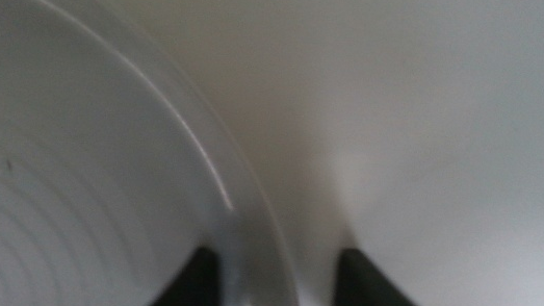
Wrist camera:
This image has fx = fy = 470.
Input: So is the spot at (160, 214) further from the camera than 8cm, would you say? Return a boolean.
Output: true
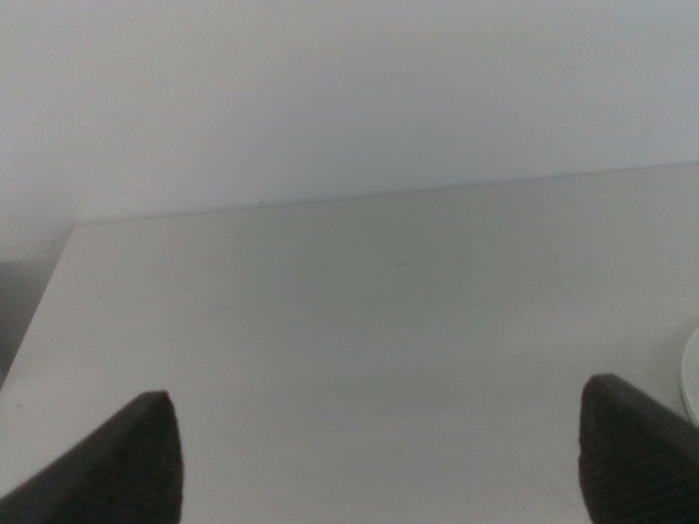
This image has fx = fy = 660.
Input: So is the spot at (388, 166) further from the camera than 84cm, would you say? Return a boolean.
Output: false
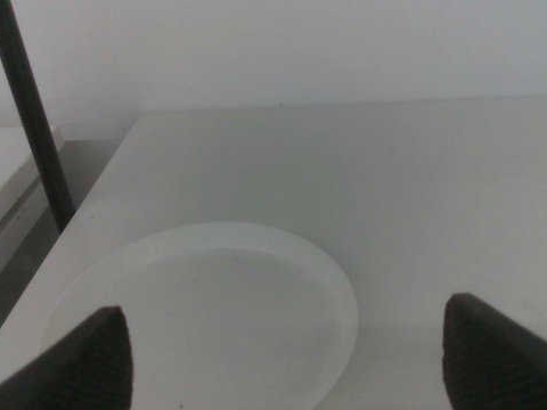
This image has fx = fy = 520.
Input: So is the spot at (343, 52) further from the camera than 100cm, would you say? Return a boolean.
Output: false
